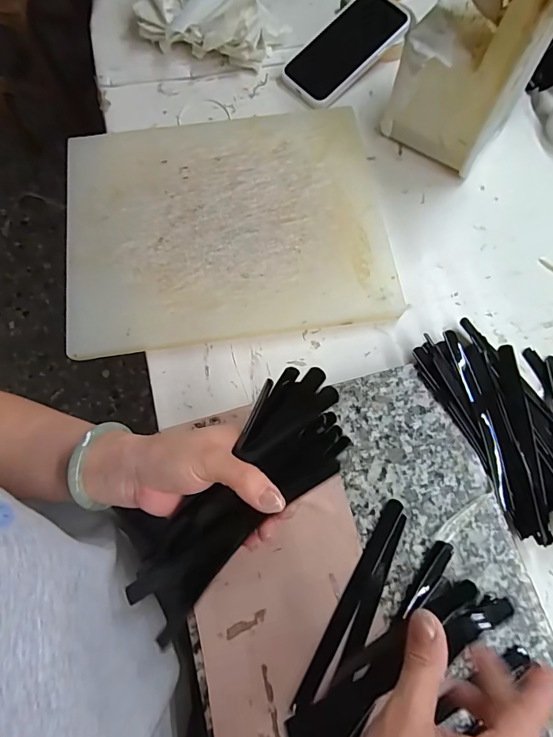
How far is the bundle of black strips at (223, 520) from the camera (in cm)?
28.8
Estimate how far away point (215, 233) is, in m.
0.443
